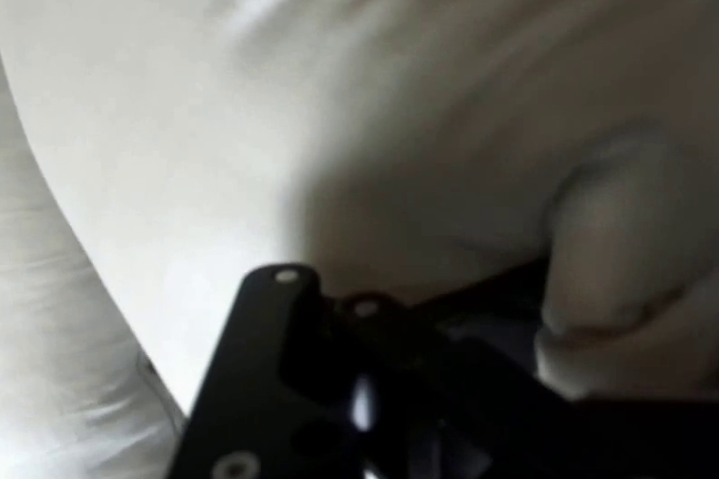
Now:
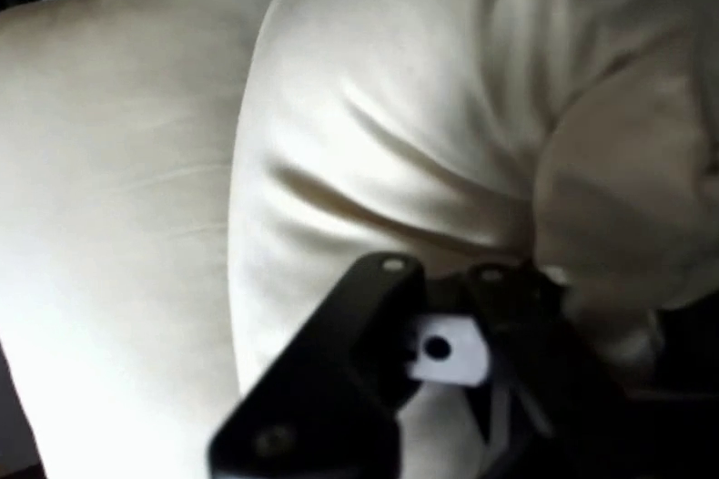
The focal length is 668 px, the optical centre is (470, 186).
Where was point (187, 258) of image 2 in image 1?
out of view
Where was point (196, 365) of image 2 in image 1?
[5, 393]
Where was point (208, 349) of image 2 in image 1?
[17, 377]
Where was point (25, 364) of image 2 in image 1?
out of view
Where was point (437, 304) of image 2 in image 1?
on the gripper
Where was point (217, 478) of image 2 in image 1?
on the gripper
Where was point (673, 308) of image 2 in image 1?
on the gripper
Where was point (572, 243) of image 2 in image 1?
moved
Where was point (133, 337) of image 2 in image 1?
out of view
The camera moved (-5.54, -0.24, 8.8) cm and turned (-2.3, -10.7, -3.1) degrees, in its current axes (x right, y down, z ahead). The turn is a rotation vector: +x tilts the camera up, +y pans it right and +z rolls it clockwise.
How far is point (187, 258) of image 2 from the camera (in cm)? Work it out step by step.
Same point in image 1: out of view, so can't triangulate
Depth by eye ≈ 34.1 cm
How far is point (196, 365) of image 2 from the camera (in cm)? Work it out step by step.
Same point in image 1: (5, 393)
Lens distortion: small
Corrected for the turn = (5, 393) rotated by (2.3, 10.7, 3.1) degrees = (166, 325)
Parallax in y = 325 − 365 = -40 px
Pixels from centre = 325 − 186 = 139 px
Depth = (focal length × move down − pixels from centre × move ahead) ÷ parallax = (668 × (-0.24) − 139 × 8.8) ÷ (-40) = (-160.32 − 1223.2) ÷ (-40) = -1383.52 ÷ (-40) = 34.6 cm
